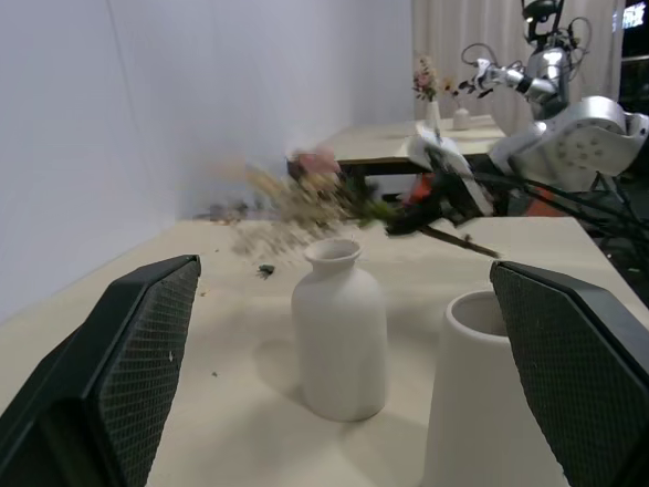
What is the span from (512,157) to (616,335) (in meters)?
0.404

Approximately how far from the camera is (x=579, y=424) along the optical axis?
7.0 centimetres

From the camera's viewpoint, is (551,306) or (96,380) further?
(551,306)

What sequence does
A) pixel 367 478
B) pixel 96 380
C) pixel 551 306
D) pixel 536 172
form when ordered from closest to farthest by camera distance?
pixel 96 380 → pixel 551 306 → pixel 367 478 → pixel 536 172

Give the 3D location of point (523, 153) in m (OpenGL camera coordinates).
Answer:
(0.192, 0.088, -0.424)

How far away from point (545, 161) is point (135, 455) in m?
0.439

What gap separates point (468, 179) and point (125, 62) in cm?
66.7

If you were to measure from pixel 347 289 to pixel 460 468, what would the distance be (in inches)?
5.53

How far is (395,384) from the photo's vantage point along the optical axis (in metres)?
0.398

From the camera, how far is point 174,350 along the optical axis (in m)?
0.081

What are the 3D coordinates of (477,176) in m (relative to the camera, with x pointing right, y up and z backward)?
(0.145, 0.064, -0.417)

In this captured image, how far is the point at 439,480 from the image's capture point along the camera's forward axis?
0.816ft

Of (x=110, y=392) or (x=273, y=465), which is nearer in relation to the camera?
(x=110, y=392)

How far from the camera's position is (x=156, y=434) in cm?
7.3

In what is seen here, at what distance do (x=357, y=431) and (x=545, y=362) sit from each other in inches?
11.73

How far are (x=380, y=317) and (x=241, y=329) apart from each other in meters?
0.226

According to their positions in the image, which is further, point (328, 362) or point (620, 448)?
point (328, 362)

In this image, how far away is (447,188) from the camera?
16.23 inches

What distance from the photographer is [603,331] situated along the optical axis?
0.067m

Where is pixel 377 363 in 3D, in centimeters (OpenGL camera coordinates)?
(4.2, -9.5, -34.7)

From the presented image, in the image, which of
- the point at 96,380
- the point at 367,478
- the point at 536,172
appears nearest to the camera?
the point at 96,380

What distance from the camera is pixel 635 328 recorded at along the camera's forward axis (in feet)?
0.220

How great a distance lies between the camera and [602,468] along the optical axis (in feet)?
0.214
